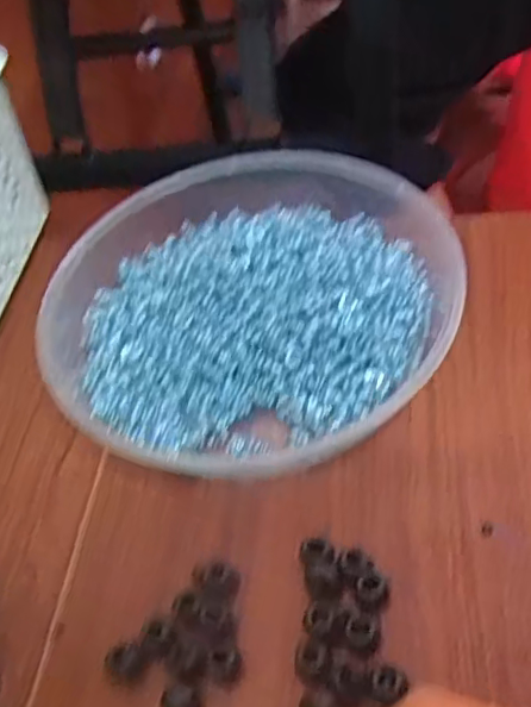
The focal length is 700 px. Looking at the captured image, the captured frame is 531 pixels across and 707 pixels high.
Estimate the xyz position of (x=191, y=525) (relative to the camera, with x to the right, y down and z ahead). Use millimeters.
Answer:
(-36, 83, 334)

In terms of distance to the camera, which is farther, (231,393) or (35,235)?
(35,235)

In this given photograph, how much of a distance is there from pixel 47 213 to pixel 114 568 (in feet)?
0.972

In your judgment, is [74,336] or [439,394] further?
[74,336]

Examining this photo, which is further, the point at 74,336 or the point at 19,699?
the point at 74,336

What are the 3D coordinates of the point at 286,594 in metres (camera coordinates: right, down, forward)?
(0.009, 0.106, 0.302)

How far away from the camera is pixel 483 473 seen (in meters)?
0.327

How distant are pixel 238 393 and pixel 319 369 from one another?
0.145ft

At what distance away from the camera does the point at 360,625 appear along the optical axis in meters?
0.280

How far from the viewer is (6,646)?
0.314 metres

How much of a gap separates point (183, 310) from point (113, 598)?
151mm

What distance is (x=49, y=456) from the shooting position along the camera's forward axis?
379 mm

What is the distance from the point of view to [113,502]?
1.141 ft

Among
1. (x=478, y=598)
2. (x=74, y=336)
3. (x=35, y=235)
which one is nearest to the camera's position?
(x=478, y=598)

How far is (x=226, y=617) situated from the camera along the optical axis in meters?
0.300

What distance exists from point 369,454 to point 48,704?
18.3 centimetres

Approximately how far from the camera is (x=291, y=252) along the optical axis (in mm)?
377

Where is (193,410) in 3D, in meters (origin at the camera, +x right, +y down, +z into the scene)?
(-0.037, 0.030, 0.364)

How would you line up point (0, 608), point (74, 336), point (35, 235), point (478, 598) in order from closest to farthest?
point (478, 598), point (0, 608), point (74, 336), point (35, 235)

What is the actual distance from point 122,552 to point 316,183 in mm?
256

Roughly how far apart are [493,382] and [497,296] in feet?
0.191

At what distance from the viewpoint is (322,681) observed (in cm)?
27.2

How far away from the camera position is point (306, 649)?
0.280 metres
